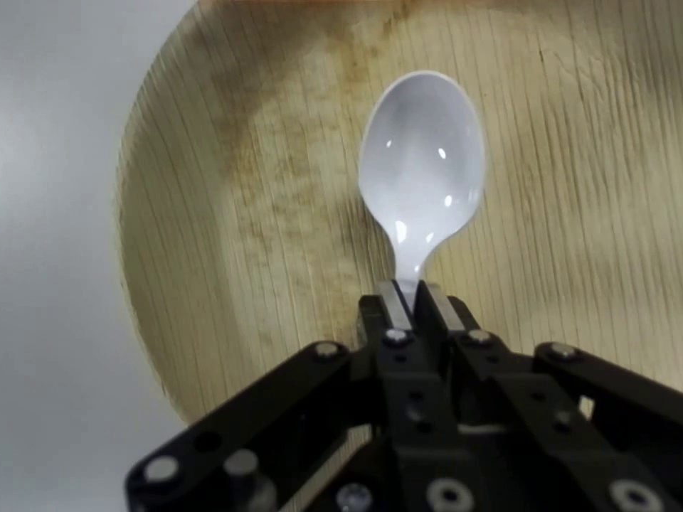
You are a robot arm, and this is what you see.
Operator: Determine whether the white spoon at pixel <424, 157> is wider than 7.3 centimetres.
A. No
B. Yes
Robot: A
